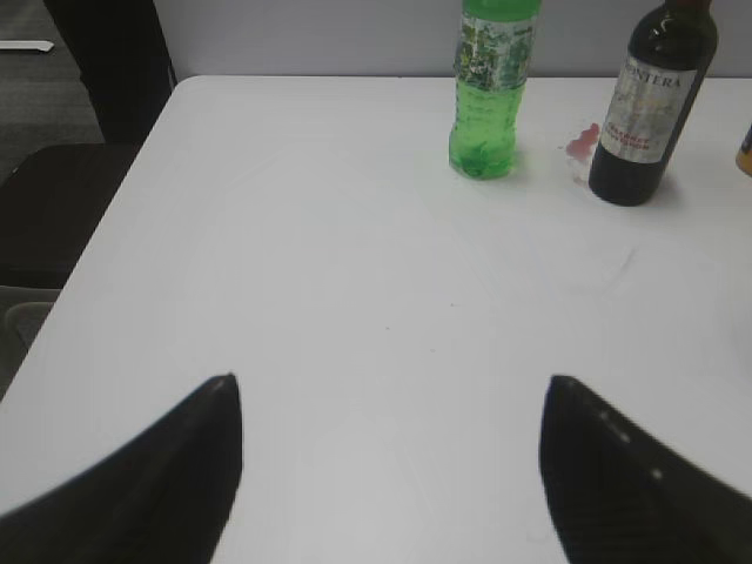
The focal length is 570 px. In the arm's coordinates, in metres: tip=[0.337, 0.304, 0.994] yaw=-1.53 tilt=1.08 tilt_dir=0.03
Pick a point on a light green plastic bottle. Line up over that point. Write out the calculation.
Light green plastic bottle: pixel (492, 88)
Spot straight below the gripper: below the picture
Error right in the picture ~ 0.087 m
Error up in the picture ~ 0.351 m
Picture right, in the arm's axes = (cos(yaw), sin(yaw)) = (cos(-1.53), sin(-1.53)) = (0.041, -0.999)
Picture up, in the arm's axes = (-sin(yaw), cos(yaw)) = (0.999, 0.041)
Move = error right * picture right + error up * picture up = 0.087 * (0.041, -0.999) + 0.351 * (0.999, 0.041) = (0.354, -0.073) m
Target = tip + move = (0.337, 0.304) + (0.354, -0.073) = (0.691, 0.231) m
Distance to move = sqrt(0.354**2 + (-0.073)**2) = 0.361 m
Lined up already (within 0.02 m)? 0.361 >= 0.02, so no
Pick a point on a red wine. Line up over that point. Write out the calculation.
Red wine: pixel (651, 105)
Spot straight below the gripper: below the picture
Error right in the picture ~ 0.197 m
Error up in the picture ~ 0.316 m
Picture right, in the arm's axes = (cos(yaw), sin(yaw)) = (cos(-1.53), sin(-1.53)) = (0.041, -0.999)
Picture up, in the arm's axes = (-sin(yaw), cos(yaw)) = (0.999, 0.041)
Move = error right * picture right + error up * picture up = 0.197 * (0.041, -0.999) + 0.316 * (0.999, 0.041) = (0.324, -0.184) m
Target = tip + move = (0.337, 0.304) + (0.324, -0.184) = (0.661, 0.120) m
Distance to move = sqrt(0.324**2 + (-0.184)**2) = 0.373 m
Lined up already (within 0.02 m)? 0.373 >= 0.02, so no
